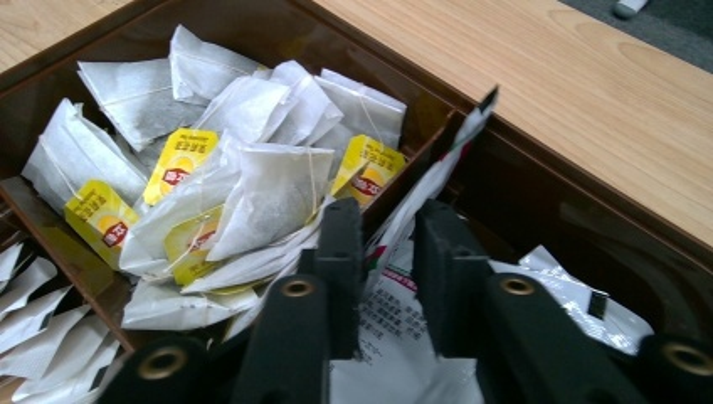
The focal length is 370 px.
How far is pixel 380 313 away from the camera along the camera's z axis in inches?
4.73

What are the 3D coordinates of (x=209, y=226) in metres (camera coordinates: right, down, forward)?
(-0.049, 0.008, 0.121)

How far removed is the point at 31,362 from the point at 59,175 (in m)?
0.067

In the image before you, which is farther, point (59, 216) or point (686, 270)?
point (59, 216)

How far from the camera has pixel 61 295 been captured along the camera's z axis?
12.9cm

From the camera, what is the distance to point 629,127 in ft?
0.664

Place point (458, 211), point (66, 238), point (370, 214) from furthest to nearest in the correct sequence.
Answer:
1. point (458, 211)
2. point (66, 238)
3. point (370, 214)

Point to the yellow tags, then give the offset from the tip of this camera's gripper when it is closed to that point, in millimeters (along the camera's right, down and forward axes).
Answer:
(180, 160), offset (-74, -22, 23)

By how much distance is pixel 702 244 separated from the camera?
10.5 centimetres

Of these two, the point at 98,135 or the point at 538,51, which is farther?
the point at 538,51

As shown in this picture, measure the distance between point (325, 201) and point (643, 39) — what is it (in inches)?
58.51

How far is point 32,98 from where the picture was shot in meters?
0.135

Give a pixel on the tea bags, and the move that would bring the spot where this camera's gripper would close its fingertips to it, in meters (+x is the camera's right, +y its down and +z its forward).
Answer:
(264, 191), offset (-0.040, -0.010, 0.014)

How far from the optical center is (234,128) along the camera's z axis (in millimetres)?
132

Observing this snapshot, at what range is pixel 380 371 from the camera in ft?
0.349

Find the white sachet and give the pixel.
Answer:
(404, 310)

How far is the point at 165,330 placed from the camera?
0.358ft

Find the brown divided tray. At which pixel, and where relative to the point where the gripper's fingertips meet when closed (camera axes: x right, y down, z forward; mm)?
[278, 29], offset (-44, -84, 51)

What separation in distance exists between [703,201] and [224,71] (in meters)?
0.242

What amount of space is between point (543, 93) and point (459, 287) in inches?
7.23

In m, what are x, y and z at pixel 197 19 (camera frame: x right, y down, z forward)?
(-0.071, -0.082, 0.163)
